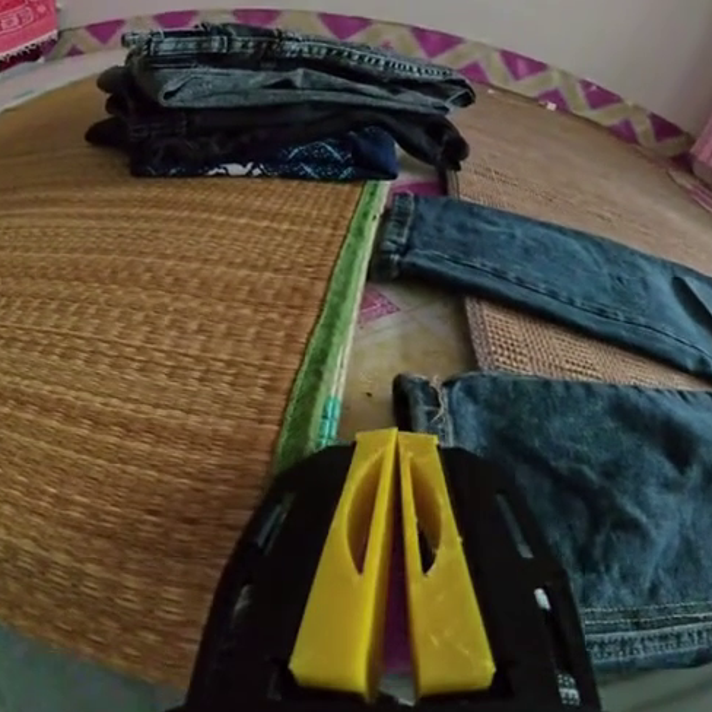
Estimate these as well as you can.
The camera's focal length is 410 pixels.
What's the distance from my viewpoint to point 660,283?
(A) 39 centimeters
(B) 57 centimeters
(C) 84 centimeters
A

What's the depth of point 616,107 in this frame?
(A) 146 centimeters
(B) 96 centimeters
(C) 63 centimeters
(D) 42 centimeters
A

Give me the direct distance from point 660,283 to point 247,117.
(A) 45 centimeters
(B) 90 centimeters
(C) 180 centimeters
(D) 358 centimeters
A

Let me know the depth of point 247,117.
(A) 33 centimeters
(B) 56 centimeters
A

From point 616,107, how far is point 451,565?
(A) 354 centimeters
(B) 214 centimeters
B

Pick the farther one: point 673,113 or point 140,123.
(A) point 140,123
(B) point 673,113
B

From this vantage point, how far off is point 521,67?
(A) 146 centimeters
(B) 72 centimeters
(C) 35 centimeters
A

